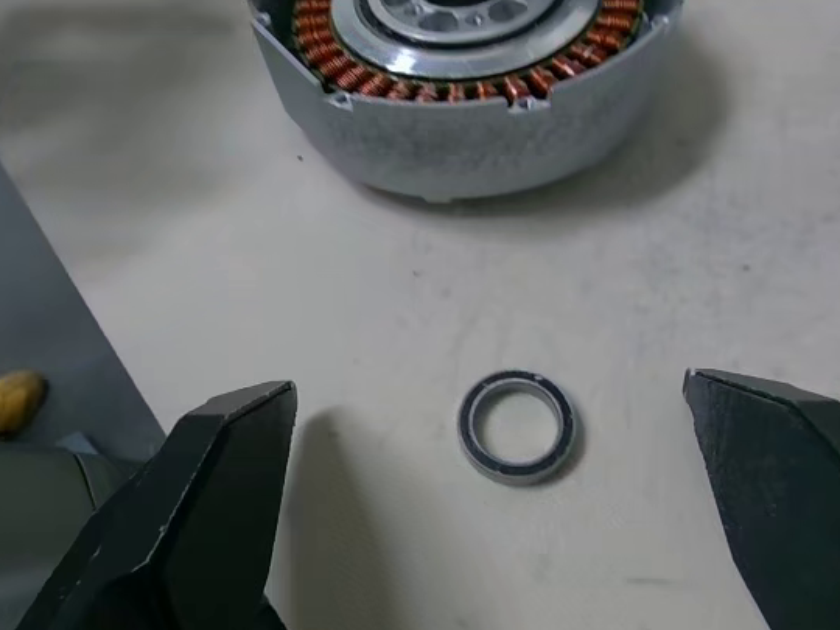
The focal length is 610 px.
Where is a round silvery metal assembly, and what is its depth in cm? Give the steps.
Position in the image: (512, 473)
Opposite edges: (458, 427), (576, 427)
Apparent span = 576 - 458 = 118 px
True span ≈ 2.1 cm
Distance from the camera = focal length * true span / apparent span = 610 * 2.1 / 118 = 10.9 cm
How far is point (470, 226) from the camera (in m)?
0.134
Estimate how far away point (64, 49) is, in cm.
18.1
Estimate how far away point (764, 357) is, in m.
0.113
